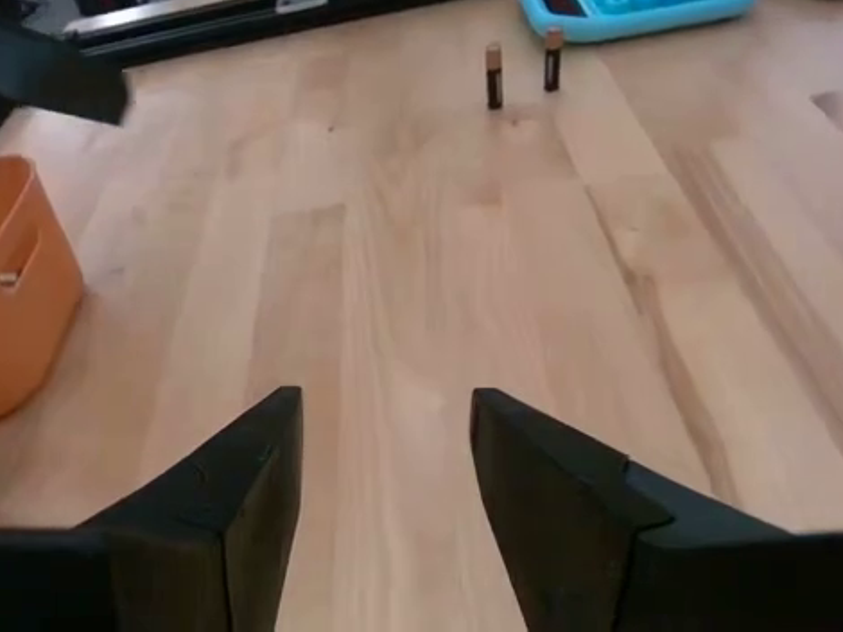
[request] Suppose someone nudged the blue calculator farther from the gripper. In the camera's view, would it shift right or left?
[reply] right
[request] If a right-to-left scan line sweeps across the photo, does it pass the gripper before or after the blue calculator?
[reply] after
